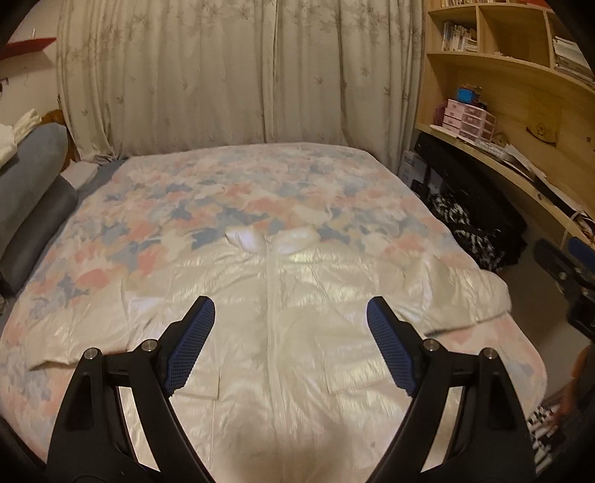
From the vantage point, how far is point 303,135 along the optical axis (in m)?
1.530

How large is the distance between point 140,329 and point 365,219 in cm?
78.2

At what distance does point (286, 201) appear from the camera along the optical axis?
0.865m

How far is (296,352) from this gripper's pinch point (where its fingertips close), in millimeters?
322

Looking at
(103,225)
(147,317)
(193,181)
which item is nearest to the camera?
(147,317)

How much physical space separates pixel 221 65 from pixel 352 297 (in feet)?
5.122

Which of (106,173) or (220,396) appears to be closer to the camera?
(220,396)

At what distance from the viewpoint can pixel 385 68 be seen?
1.113 meters

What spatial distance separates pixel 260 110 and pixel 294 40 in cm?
57.3

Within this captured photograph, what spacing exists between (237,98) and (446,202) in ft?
4.954

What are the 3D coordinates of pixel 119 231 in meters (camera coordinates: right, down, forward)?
(-0.641, -0.016, 0.655)

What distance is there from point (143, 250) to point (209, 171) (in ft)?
1.987

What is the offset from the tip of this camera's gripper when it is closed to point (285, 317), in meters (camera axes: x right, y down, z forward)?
(-0.020, 0.141, 0.339)

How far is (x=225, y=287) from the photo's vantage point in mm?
520

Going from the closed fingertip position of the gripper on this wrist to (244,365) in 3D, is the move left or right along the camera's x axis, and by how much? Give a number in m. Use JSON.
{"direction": "left", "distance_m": 0.093}

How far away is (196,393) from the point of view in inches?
11.93

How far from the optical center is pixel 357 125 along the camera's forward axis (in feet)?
4.678

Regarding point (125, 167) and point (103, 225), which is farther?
point (125, 167)

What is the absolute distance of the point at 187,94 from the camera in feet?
4.012

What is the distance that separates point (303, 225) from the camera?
2.463ft

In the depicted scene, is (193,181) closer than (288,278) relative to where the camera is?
No

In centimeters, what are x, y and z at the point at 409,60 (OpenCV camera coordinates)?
(78.2, -119.6, 104.8)

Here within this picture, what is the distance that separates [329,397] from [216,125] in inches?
64.56

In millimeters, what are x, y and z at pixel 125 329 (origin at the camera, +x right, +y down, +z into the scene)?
(-386, 213, 381)

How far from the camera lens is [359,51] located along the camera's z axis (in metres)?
1.069

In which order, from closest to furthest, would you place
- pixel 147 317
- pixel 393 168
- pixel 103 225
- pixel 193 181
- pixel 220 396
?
pixel 220 396, pixel 147 317, pixel 103 225, pixel 193 181, pixel 393 168

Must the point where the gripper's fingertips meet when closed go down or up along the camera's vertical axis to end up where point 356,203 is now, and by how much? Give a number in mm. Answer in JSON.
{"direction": "up", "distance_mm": 169}
